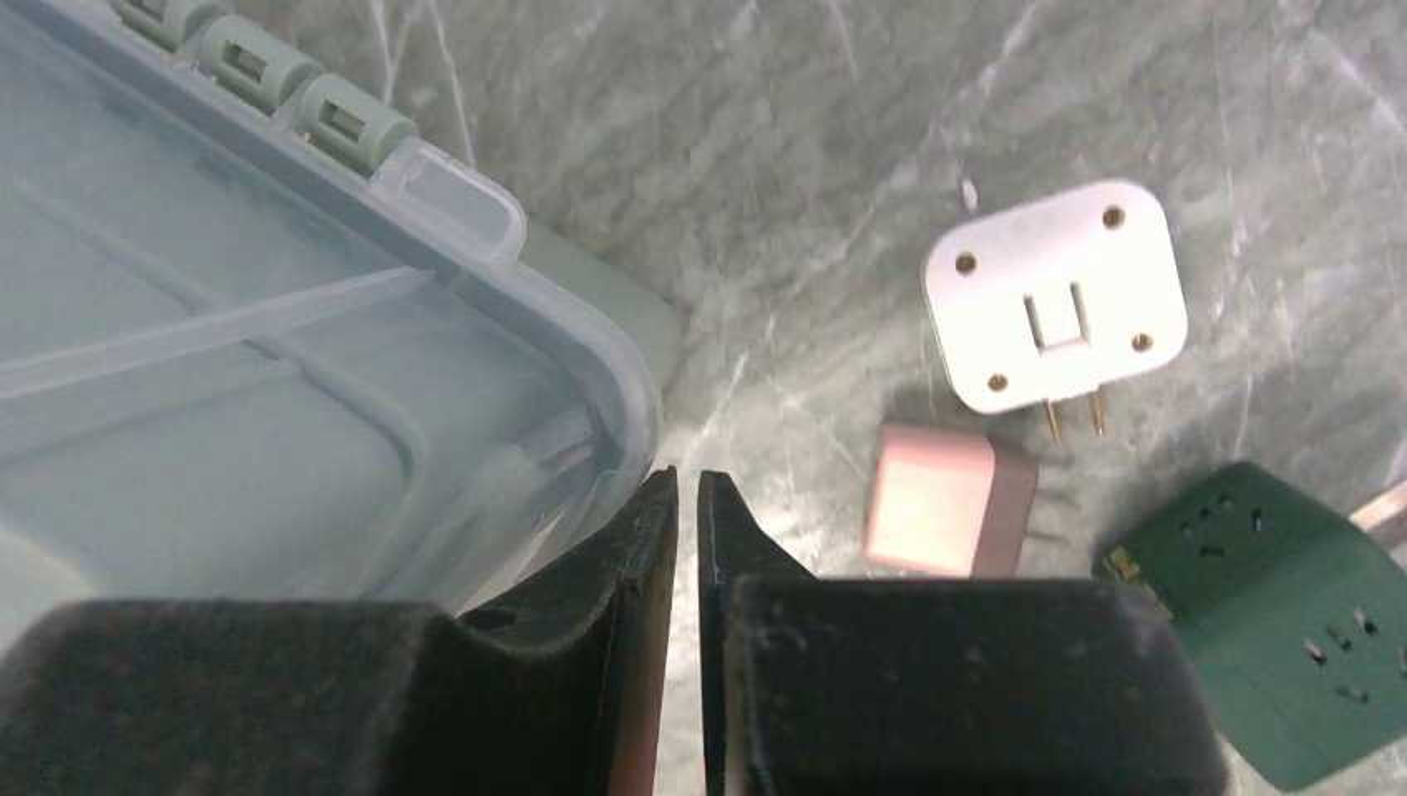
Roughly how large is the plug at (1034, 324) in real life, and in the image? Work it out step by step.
True span ≈ 6.5 cm
Endpoints: (941, 348), (1181, 288)
Span in the image = √((1181 - 941)² + (348 - 288)²) = 247 px
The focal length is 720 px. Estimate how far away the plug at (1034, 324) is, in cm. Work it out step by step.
Distance = focal length × true span / span in the image = 720 × 6.5 / 247 = 18.9 cm
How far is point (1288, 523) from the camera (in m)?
0.180
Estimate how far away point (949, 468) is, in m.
0.207
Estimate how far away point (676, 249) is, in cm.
23.1
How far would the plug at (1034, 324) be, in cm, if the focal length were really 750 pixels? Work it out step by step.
Distance = focal length × true span / span in the image = 750 × 6.5 / 247 = 19.7 cm
